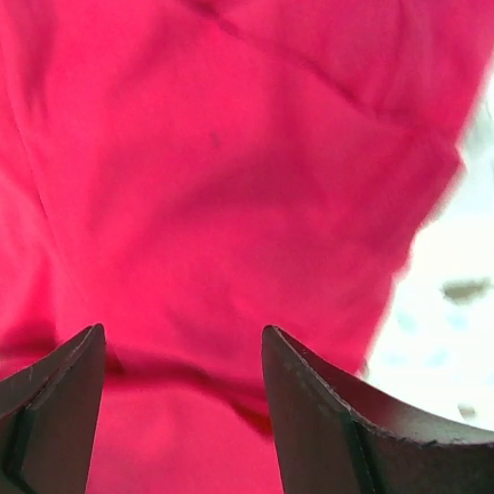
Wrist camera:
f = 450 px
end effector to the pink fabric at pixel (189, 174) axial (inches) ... 3.2
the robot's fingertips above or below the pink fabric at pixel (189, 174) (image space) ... below
